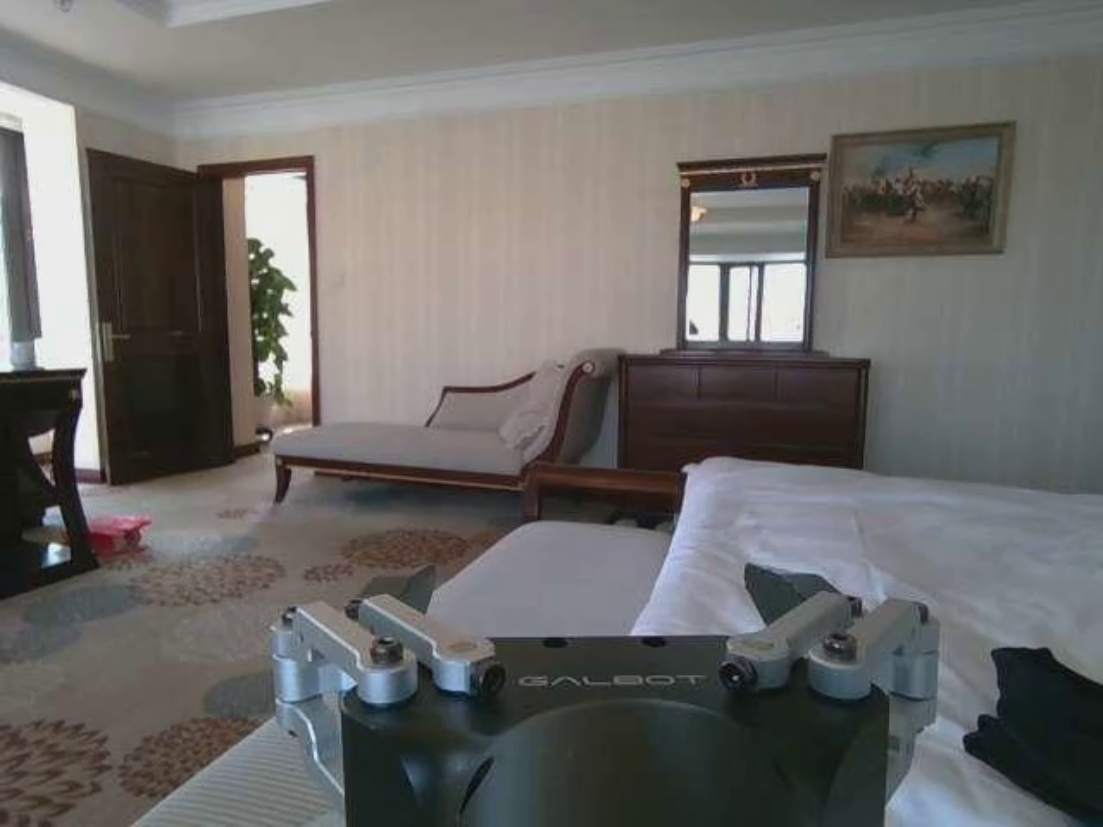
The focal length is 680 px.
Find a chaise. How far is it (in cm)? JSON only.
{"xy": [485, 435], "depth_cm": 374.6}
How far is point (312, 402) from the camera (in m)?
4.531
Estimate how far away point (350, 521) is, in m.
3.452
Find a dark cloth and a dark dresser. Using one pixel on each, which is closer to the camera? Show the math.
Dark cloth: at (1043, 736), depth ≈ 50.1 cm
Dark dresser: at (691, 405), depth ≈ 329.0 cm
Depths: 50.1 < 329.0
Answer: dark cloth
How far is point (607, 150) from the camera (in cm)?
375.5
